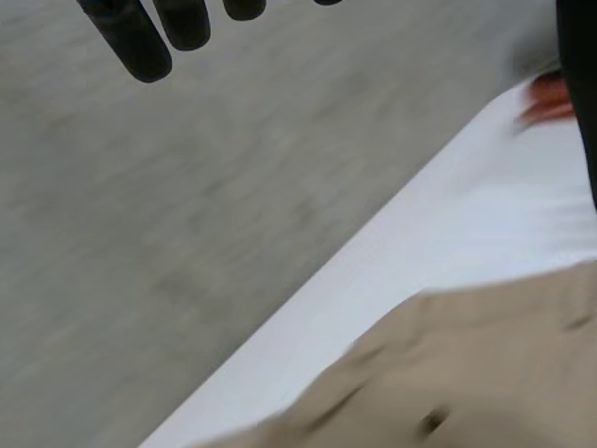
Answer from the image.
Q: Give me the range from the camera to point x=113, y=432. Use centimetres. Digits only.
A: 57.4
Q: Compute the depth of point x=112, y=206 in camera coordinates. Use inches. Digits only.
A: 23.0
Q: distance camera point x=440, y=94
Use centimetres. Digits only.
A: 81.5
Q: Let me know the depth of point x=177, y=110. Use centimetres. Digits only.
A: 62.2
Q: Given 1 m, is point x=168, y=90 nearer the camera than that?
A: yes
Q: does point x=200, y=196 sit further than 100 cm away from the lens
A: no
